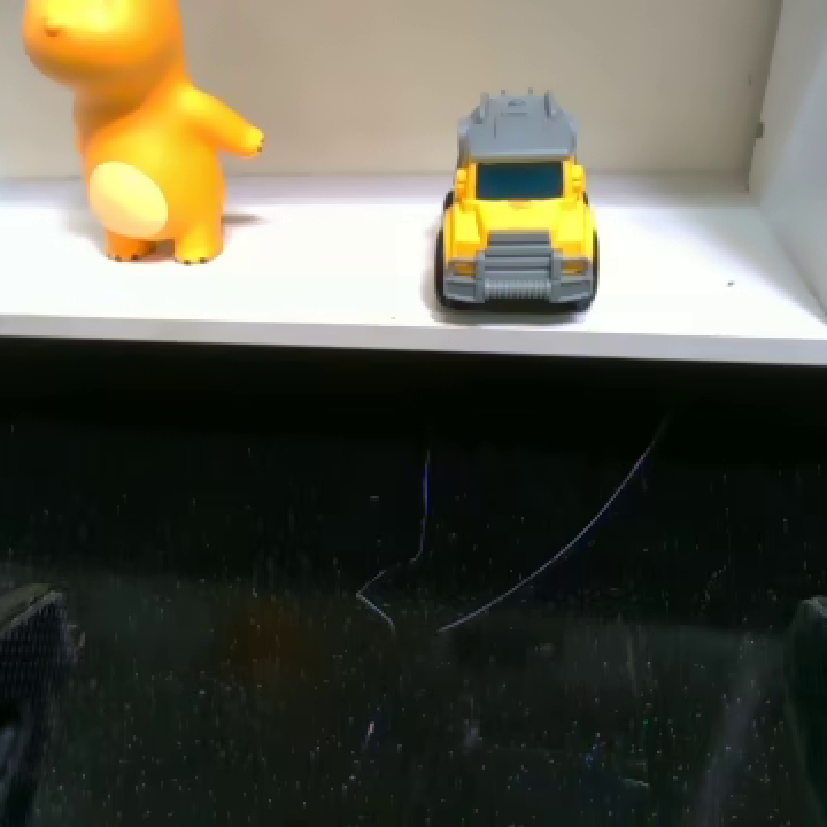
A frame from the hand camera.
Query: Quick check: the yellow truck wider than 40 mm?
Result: yes
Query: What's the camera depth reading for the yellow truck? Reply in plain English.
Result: Looks like 272 mm.
